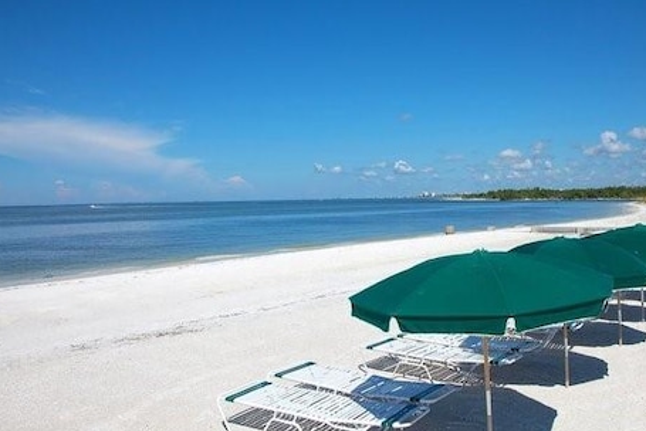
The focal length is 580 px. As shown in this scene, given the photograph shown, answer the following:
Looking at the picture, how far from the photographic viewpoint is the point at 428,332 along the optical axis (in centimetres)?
410

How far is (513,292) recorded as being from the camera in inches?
164

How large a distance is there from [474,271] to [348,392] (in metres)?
1.89

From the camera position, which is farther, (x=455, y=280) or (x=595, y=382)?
(x=595, y=382)

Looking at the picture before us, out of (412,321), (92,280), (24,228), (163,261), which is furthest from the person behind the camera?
(24,228)

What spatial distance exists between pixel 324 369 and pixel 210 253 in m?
23.9

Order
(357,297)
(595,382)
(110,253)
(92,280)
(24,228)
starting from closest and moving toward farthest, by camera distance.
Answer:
(357,297)
(595,382)
(92,280)
(110,253)
(24,228)

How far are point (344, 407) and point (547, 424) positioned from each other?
1.93m

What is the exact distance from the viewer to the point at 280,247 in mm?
32343

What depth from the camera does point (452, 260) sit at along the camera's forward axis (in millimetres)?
4721

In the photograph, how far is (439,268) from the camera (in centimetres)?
466

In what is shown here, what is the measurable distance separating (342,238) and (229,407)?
3248 centimetres

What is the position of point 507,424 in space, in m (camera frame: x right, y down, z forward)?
(1.75, 1.98, 5.33)

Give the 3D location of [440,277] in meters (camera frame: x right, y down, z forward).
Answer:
(0.92, 0.48, 4.49)

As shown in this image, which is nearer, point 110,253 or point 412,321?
point 412,321

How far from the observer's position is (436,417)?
563 cm

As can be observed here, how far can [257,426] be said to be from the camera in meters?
5.65

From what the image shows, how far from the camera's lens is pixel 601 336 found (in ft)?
27.6

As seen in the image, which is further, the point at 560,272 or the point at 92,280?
the point at 92,280

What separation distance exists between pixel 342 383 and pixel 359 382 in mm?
174

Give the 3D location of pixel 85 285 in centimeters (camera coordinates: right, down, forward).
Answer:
(-658, 198, 1685)

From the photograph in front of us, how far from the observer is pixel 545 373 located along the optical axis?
6.85 meters

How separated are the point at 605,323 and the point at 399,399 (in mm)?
5602
